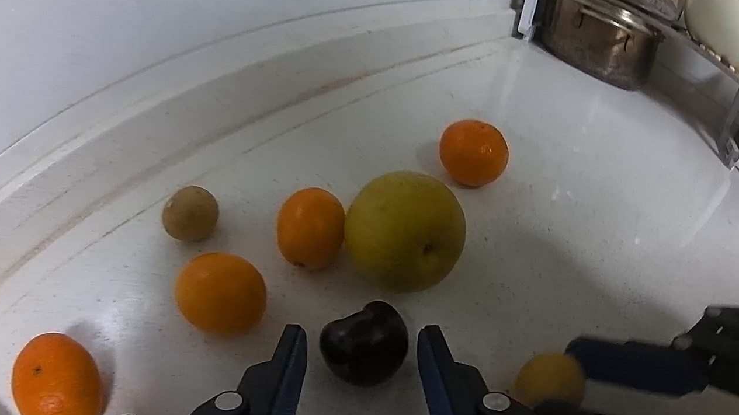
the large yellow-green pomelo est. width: 1.8 in
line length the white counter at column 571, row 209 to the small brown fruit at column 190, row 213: 8.3 in
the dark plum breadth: 1.1 in
